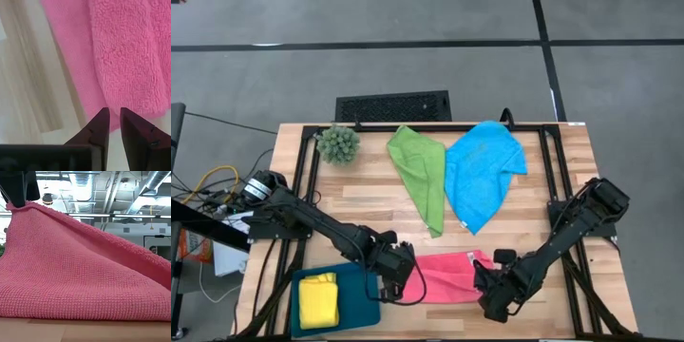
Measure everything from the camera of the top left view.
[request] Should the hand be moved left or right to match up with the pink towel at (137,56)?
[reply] right
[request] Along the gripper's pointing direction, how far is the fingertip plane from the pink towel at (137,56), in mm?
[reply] around 43 mm
